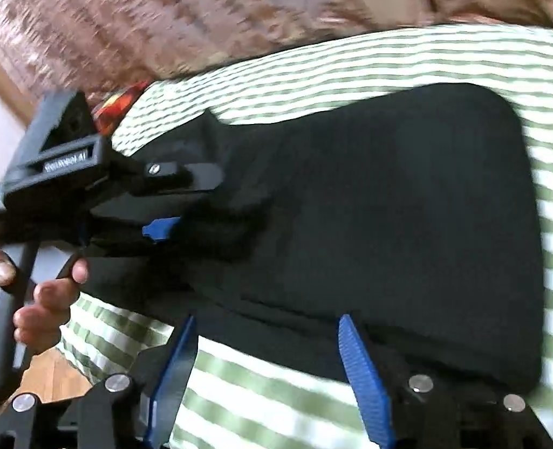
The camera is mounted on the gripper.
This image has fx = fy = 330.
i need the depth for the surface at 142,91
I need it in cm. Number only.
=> 72.3
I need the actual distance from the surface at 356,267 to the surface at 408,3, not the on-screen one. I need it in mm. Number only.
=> 427
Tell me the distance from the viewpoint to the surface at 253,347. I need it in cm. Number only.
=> 19.6
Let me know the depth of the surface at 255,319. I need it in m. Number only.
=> 0.205
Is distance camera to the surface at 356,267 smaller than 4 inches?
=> no
